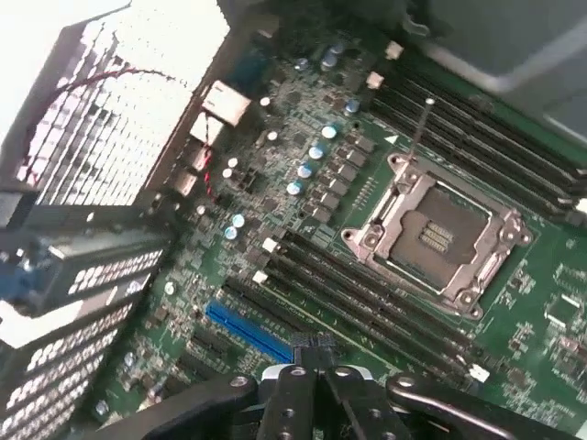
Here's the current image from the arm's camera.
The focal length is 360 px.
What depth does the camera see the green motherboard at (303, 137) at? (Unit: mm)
232mm

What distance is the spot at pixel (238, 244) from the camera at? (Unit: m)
0.239m

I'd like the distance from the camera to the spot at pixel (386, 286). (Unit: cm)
23.0cm

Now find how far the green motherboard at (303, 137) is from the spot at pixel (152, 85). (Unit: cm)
9.9cm

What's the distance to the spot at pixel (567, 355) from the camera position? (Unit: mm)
226mm

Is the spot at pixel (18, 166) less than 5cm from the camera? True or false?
false

